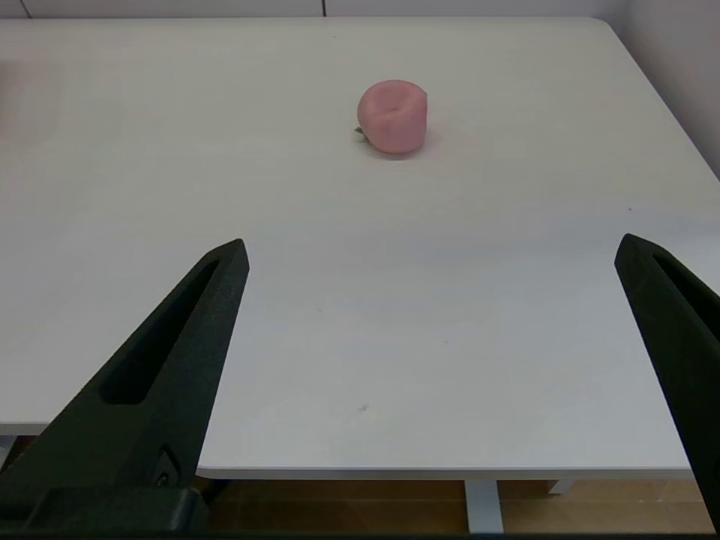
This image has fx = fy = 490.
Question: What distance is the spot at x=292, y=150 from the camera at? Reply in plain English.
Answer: Estimated at 0.443 m.

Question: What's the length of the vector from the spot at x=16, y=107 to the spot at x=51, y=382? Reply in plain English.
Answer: About 0.365 m apart.

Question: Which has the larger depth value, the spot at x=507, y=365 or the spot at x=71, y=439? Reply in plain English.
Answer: The spot at x=507, y=365, it's more distant.

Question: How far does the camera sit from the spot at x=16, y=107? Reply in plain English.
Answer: Roughly 0.516 m from the viewpoint.

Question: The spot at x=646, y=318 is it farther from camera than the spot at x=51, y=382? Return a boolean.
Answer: false

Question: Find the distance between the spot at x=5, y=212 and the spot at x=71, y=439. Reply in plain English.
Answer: It comes to 0.415 m.

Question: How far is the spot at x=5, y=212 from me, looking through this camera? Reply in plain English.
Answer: It's 0.400 m away.

